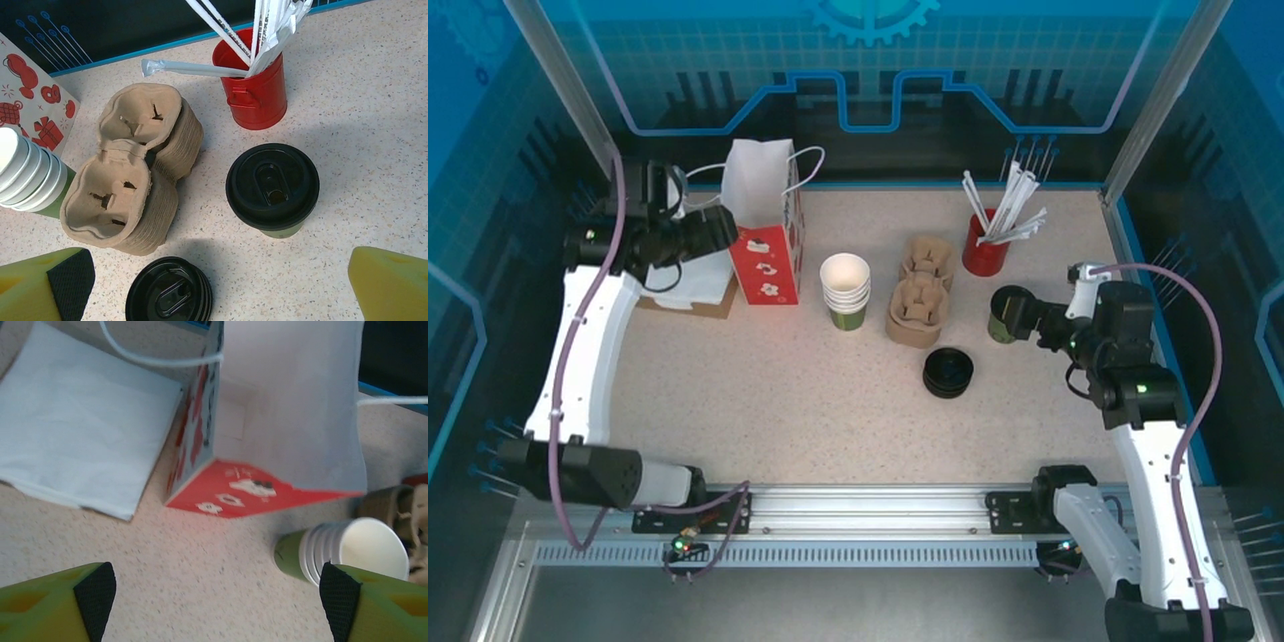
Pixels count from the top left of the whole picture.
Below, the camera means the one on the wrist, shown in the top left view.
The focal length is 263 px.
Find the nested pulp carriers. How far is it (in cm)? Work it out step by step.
Location: (130, 174)
Edge pixels: (103, 247), (168, 85)
Size in the image = √((168 − 103)² + (247 − 85)²) = 175 px
Actual size ≈ 20.9 cm
Distance = focal length × actual size ÷ size in the image = 263 × 20.9 ÷ 175 = 31.4 cm
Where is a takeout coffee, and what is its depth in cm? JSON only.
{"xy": [272, 187], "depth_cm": 24.1}
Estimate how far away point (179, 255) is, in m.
0.36
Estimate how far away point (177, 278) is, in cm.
30.4
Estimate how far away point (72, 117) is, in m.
0.56
